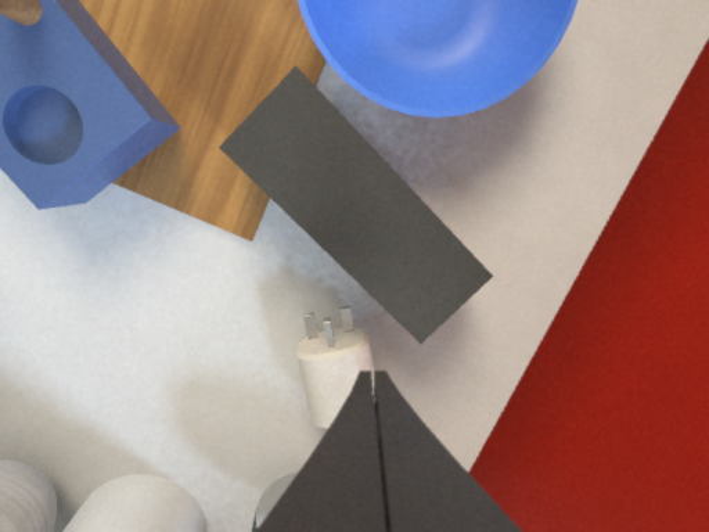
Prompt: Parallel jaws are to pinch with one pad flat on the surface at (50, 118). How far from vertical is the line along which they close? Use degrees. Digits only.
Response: 0

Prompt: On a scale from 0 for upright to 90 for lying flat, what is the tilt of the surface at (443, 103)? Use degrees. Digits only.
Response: 26

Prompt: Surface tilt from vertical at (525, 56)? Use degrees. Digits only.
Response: 27

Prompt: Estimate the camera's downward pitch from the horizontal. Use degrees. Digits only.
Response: 77

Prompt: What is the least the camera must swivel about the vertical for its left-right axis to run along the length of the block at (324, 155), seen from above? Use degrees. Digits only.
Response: 45

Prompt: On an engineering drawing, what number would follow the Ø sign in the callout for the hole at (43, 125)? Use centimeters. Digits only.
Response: 3.5

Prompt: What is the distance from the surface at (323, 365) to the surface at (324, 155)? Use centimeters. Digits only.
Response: 11.2

